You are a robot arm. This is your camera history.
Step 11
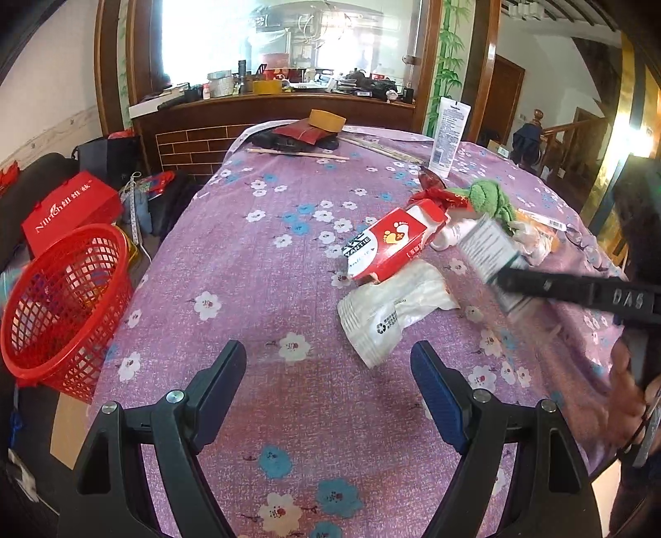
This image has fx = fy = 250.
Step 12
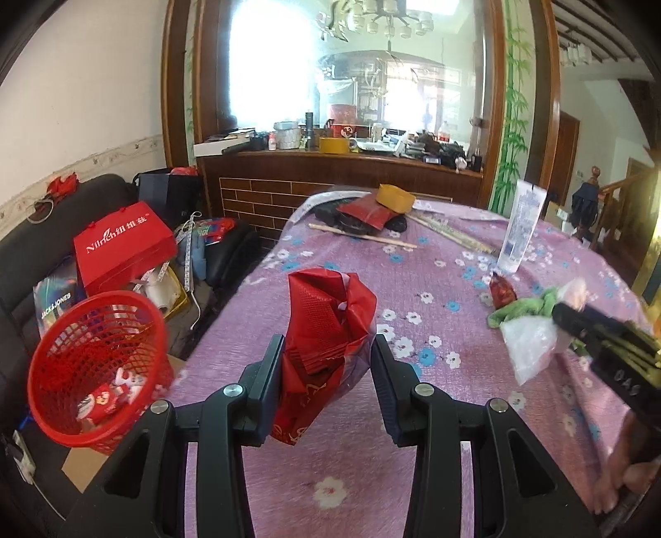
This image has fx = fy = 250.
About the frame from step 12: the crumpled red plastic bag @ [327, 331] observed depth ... 0.100 m
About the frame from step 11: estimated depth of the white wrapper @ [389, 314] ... 0.157 m
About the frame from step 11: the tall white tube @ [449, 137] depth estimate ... 0.388 m
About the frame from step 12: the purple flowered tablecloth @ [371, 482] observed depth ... 0.134 m
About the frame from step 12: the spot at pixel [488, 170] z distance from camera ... 0.714 m
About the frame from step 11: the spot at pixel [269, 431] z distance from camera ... 0.129 m
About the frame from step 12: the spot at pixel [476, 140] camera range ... 0.764 m
